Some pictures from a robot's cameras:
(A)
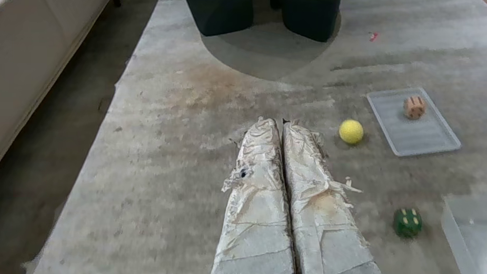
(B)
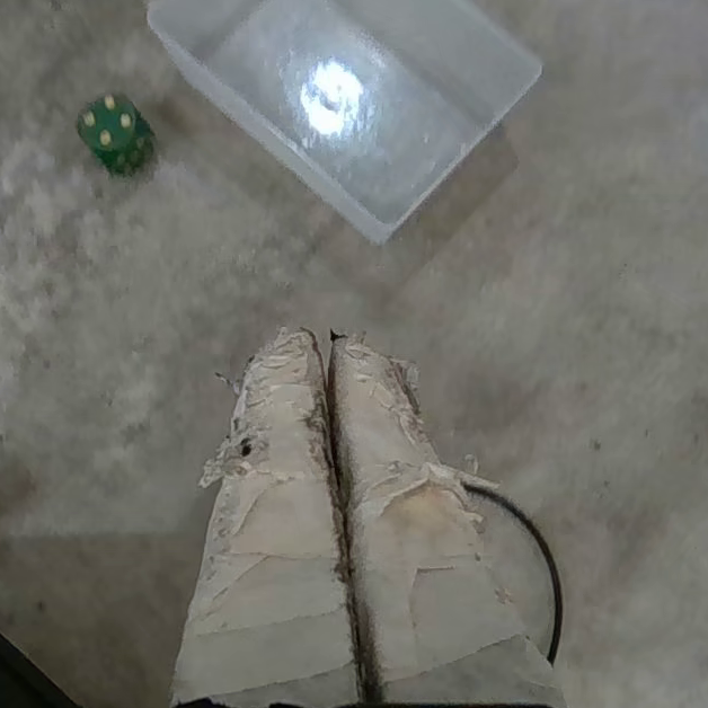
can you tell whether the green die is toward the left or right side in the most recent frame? left
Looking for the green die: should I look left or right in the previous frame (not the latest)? right
